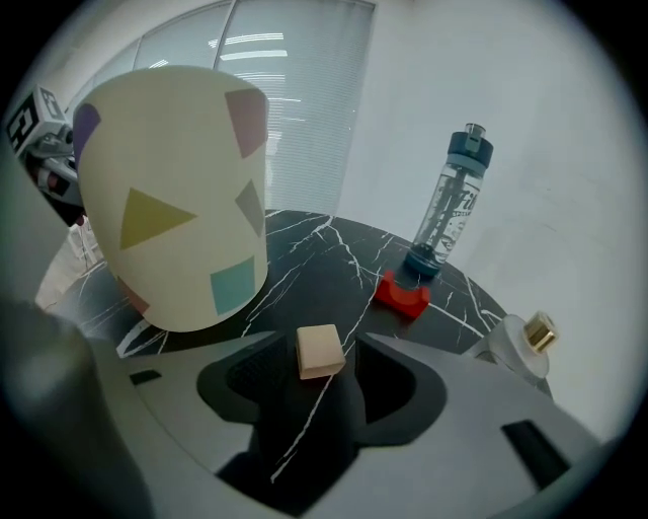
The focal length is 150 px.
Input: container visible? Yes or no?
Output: yes
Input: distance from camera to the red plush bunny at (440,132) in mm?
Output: no red plush bunny in this image
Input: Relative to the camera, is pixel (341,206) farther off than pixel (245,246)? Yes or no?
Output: yes
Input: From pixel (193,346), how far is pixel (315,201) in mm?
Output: 1190
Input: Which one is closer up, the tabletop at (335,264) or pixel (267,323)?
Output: pixel (267,323)
